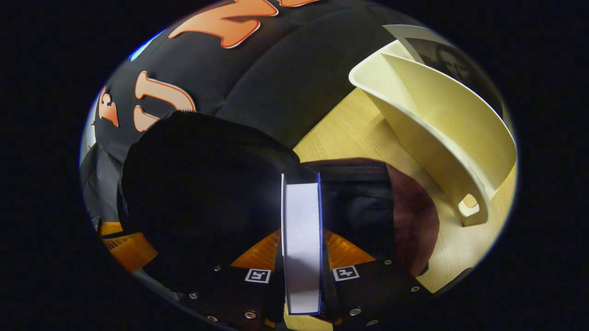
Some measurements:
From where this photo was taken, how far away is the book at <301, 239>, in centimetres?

10.9 centimetres.

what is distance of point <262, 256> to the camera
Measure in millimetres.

88 millimetres.

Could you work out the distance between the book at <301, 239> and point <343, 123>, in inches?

15.1 inches.

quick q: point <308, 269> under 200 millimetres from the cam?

Yes.

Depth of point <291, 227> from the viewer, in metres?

0.115 metres.

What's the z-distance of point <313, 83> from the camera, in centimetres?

34.2 centimetres.

